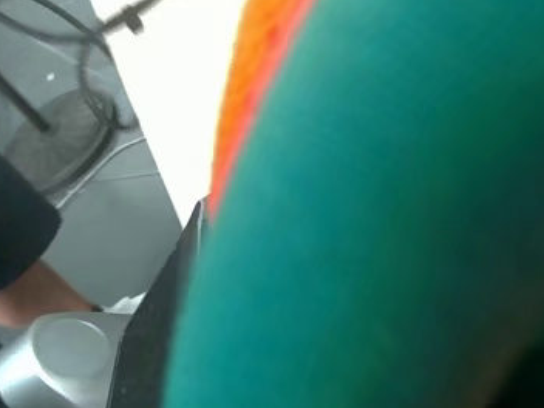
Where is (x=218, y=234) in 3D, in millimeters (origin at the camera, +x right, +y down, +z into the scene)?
(-6, 3, 67)

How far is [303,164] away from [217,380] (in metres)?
0.024

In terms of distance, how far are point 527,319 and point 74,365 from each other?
15.27 inches

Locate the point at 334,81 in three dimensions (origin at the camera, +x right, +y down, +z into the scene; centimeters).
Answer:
(0.6, -1.2, 5.8)

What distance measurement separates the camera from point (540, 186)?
0.186ft

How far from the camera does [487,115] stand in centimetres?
5.5

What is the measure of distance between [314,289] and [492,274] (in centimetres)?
1.7

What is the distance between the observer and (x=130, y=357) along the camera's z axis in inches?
3.19

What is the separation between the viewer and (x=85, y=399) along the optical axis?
39.1 cm

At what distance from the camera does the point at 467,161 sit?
0.056 meters

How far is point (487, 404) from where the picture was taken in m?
0.067

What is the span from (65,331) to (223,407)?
15.25 inches

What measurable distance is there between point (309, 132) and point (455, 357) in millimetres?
27

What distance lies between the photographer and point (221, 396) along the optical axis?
6.3 cm

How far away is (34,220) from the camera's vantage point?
0.758 m

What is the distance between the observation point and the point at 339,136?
0.191 ft

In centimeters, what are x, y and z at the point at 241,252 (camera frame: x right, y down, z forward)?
(-0.3, 0.5, 6.4)
